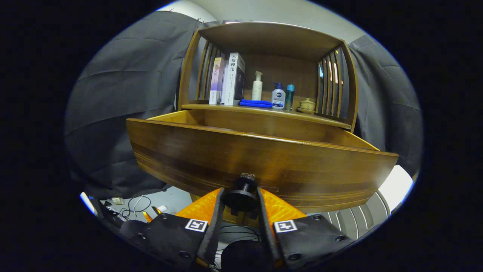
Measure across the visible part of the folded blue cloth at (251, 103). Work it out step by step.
Physical size: about 13.1 cm
Edge pixels: (239, 102), (272, 105)
Apparent size = sqrt((272 - 239)^2 + (105 - 102)^2) = 33 px
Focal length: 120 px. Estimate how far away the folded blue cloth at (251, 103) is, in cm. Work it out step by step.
Distance = focal length * physical size / apparent size = 120 * 13.1 / 33 = 47.6 cm
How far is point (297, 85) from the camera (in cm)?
54.1
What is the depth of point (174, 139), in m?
0.155
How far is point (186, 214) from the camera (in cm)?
7.7
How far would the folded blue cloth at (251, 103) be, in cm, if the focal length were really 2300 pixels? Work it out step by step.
Distance = focal length * physical size / apparent size = 2300 * 13.1 / 33 = 913.0 cm
